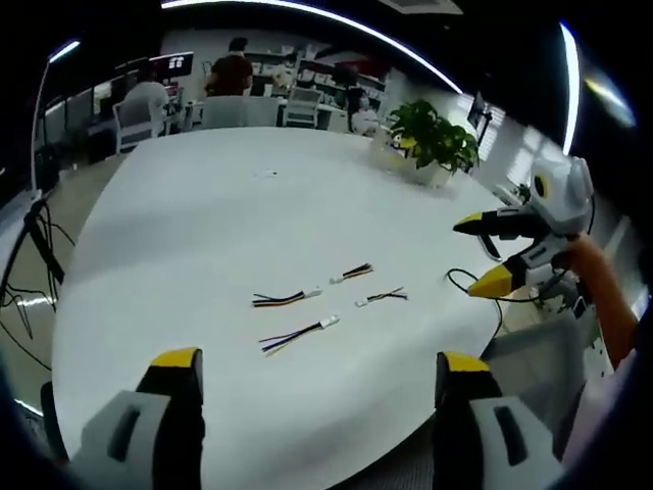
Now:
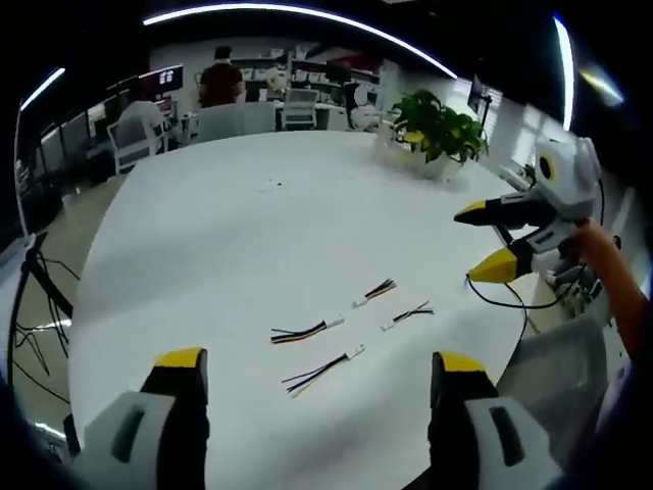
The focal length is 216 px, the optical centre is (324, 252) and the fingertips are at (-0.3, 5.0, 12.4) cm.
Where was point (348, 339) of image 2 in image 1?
[323, 309]
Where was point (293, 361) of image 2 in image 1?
[270, 324]
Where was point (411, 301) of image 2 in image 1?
[387, 285]
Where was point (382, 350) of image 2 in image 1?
[354, 324]
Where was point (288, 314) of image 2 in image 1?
[270, 283]
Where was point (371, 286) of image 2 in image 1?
[350, 267]
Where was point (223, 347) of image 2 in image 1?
[207, 310]
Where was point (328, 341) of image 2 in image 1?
[304, 309]
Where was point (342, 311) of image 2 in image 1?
[320, 284]
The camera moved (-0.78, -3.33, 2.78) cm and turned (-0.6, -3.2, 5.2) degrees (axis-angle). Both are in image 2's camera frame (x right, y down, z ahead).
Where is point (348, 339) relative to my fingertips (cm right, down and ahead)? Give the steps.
Same point in image 1: (323, 309)
Lens distortion: too large to triangulate
Estimated depth ≈ 24.2 cm
Right of the camera ≈ 2.9 cm
Down from the camera ≈ 10.4 cm
Offset = (right, down, depth) − fingertips = (2.9, 10.4, 24.2) − (-0.3, 5.0, 12.4) = (3.2, 5.4, 11.8) cm
Between the fingers? no
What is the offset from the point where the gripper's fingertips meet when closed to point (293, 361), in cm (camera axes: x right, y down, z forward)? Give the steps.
Same point in image 1: (270, 324)
Lens distortion: too large to triangulate
Estimated depth ≈ 21.4 cm
Right of the camera ≈ -3.4 cm
Down from the camera ≈ 12.0 cm
Offset = (right, down, depth) − fingertips = (-3.4, 12.0, 21.4) − (-0.3, 5.0, 12.4) = (-3.1, 7.0, 9.0) cm
Between the fingers? no
